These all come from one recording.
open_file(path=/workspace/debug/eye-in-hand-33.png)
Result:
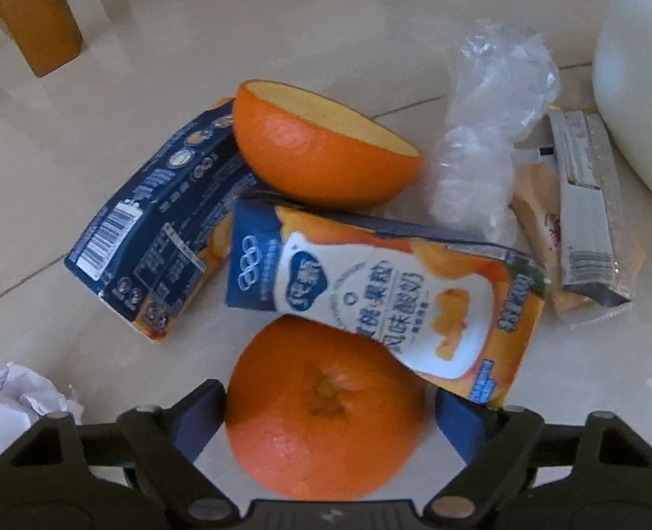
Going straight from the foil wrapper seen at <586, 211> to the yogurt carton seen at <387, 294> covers 0.124 m.
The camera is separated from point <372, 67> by 0.248 m.
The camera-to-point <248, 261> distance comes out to 0.128 m.
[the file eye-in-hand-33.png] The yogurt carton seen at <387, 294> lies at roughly 0.117 m from the camera.
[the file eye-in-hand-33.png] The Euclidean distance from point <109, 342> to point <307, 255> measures 0.113 m.
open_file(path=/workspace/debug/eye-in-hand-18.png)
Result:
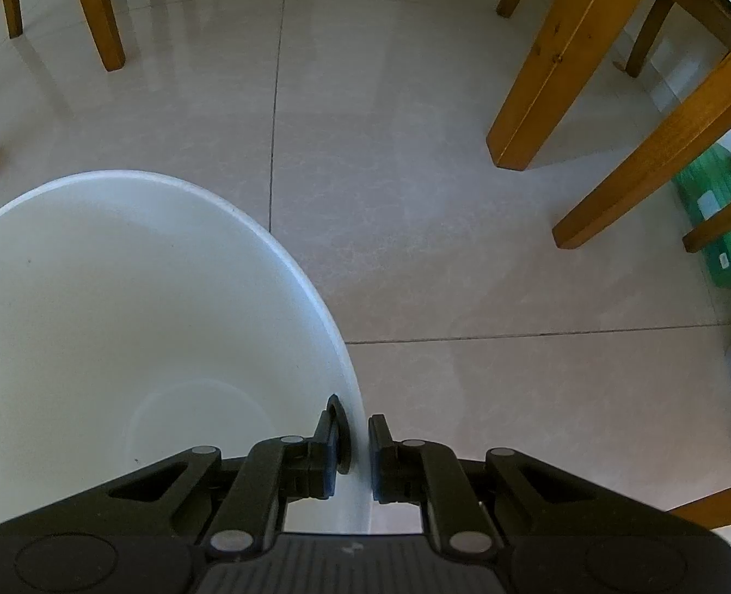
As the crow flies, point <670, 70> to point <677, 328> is 0.817 m.
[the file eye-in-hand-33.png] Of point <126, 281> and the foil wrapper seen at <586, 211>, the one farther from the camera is the foil wrapper seen at <586, 211>.
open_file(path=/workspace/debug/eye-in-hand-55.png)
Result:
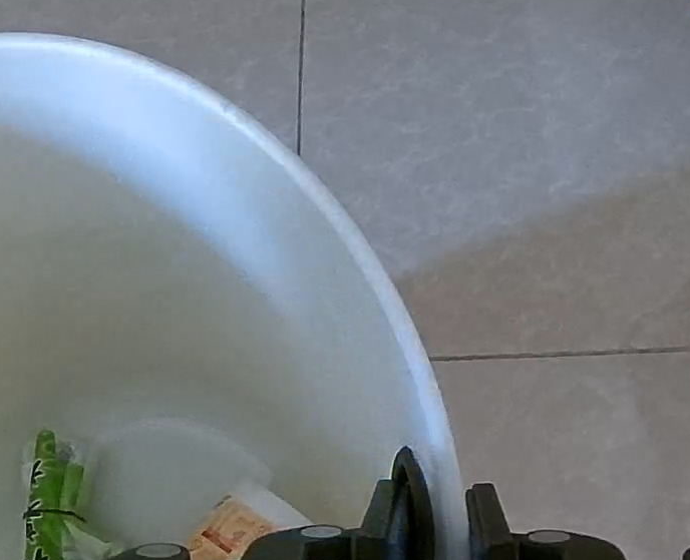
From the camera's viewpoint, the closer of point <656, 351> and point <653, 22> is point <656, 351>.
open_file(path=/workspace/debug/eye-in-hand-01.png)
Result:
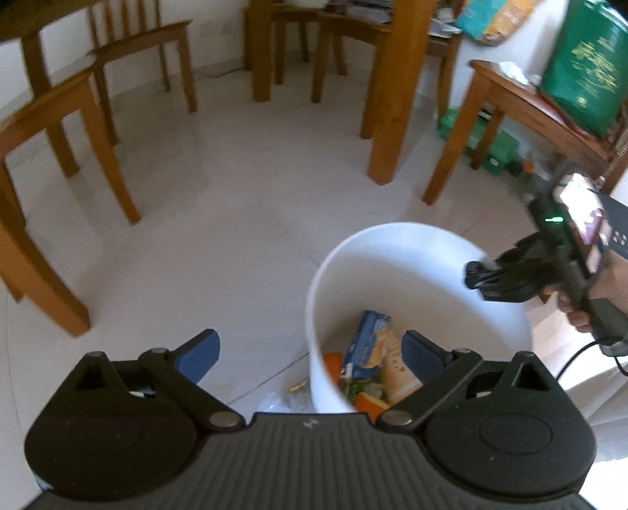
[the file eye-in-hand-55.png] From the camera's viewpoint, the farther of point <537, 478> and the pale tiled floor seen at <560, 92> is the pale tiled floor seen at <560, 92>.
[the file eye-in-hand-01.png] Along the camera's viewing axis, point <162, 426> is 0.053 m out.
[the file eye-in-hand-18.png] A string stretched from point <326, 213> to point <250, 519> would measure 0.447 m.
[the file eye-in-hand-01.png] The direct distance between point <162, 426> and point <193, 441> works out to 0.009 m.
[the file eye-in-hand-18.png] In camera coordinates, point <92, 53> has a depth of 0.546 m.
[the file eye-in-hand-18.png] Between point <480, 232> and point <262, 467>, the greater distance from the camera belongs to point <480, 232>.
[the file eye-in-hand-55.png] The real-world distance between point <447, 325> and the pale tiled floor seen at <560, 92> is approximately 0.184 m.
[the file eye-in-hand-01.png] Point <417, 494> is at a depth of 0.039 m.
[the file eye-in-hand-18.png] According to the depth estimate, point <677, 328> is 0.529 m from the camera.
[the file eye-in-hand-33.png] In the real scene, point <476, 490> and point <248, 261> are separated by 0.093 m, point to point.
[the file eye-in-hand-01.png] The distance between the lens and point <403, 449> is 0.051 m.
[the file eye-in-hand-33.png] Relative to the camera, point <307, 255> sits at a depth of 0.123 m.
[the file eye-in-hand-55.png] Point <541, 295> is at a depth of 0.439 m.
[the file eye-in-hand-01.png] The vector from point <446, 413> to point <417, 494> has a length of 0.026 m.
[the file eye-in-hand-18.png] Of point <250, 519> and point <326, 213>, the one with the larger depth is point <326, 213>.
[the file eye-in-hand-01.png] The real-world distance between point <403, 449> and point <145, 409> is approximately 0.062 m.
